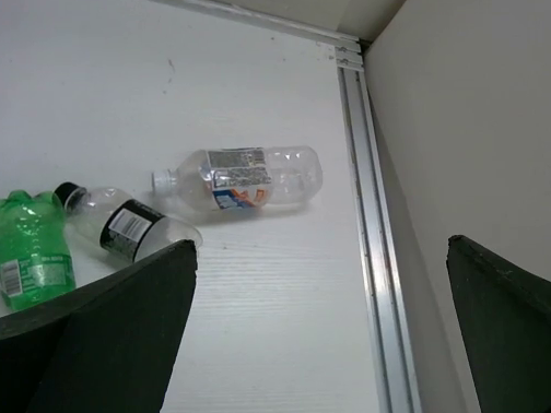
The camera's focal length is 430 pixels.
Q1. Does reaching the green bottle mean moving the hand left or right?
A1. left

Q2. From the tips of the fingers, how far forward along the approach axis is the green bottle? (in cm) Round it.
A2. about 10 centimeters

